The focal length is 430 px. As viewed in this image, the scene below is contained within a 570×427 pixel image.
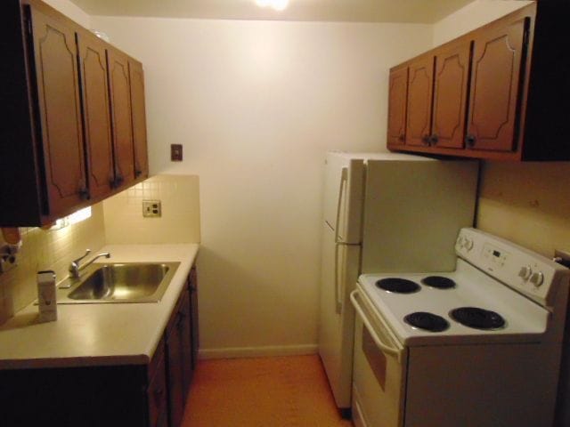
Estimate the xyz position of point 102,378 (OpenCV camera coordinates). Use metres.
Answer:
(-0.67, 0.60, 1.56)

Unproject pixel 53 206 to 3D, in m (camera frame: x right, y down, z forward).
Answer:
(-0.79, -0.02, 1.46)

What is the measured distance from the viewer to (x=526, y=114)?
1.54 metres

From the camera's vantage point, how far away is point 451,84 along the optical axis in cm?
203

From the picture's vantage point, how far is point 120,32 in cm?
275

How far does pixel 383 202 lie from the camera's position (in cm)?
231

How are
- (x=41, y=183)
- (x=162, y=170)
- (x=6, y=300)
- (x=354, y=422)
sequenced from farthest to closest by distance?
(x=162, y=170) > (x=354, y=422) > (x=6, y=300) > (x=41, y=183)

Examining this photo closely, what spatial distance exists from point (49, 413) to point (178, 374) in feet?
2.26

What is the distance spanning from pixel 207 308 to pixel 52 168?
191cm

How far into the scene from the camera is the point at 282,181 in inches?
119

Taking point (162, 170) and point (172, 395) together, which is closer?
point (172, 395)

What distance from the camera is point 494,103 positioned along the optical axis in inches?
67.1

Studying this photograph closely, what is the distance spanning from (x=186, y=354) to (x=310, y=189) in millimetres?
1364

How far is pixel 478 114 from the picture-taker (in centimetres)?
182

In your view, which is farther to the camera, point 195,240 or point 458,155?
point 195,240

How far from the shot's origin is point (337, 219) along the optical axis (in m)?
2.48

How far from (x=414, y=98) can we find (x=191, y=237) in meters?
1.73

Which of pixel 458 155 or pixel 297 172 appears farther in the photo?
pixel 297 172

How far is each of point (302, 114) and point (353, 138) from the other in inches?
15.5

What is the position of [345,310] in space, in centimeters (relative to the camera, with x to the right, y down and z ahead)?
(34, 55, 242)

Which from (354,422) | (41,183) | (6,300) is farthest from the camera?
(354,422)

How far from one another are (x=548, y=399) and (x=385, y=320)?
721 mm

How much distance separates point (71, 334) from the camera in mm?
1684
